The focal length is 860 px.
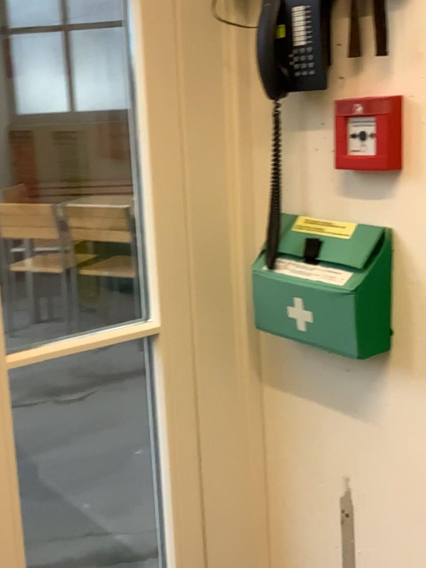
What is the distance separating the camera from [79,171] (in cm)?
275

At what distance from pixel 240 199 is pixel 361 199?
0.35m

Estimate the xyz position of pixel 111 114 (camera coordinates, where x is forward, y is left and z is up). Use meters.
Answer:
(2.28, 0.27, 0.45)

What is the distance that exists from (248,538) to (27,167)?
56.5 inches

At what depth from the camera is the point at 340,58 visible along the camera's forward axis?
5.44 feet

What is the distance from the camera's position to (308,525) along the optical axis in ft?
6.58

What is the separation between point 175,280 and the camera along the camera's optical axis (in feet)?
6.22

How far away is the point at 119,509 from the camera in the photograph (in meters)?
2.88

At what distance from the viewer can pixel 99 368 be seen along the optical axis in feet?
8.28

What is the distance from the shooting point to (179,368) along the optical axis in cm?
195

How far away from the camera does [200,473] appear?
2045 millimetres

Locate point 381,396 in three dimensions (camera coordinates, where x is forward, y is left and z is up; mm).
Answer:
(1736, -333, -224)

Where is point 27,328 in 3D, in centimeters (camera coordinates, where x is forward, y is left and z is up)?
(297, 65, -15)

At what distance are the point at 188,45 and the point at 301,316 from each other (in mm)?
621

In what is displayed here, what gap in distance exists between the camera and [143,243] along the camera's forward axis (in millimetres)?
1840
